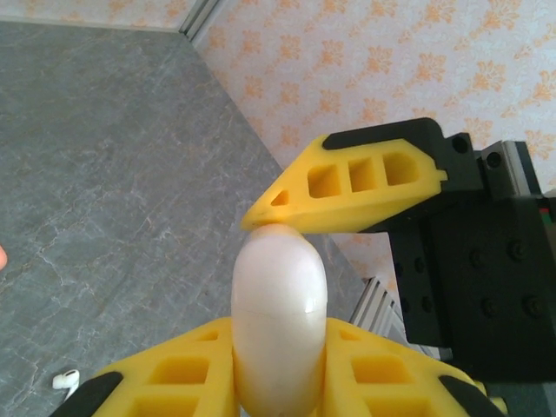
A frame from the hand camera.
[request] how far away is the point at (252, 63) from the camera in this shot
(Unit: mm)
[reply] 767 millimetres
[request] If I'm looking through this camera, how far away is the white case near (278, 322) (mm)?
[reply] 66 millimetres
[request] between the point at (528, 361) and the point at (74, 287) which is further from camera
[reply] The point at (74, 287)
